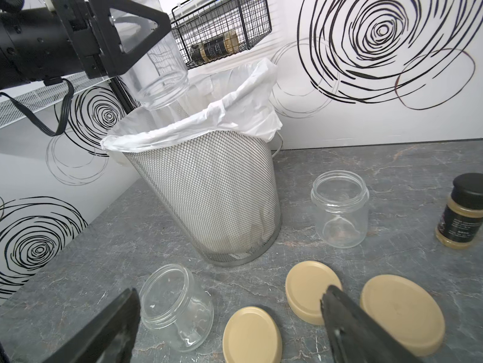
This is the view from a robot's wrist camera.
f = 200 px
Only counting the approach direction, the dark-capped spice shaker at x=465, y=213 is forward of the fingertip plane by 6.2in.
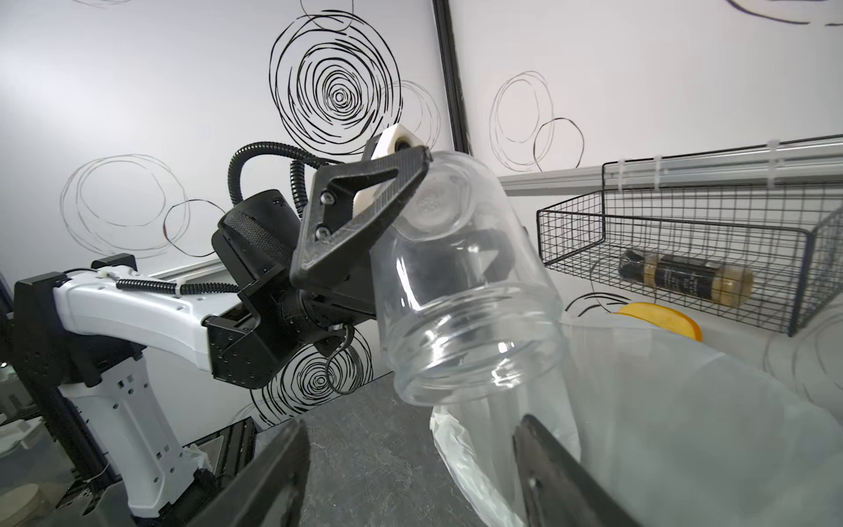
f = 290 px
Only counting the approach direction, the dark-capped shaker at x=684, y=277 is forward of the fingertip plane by 8.3in.
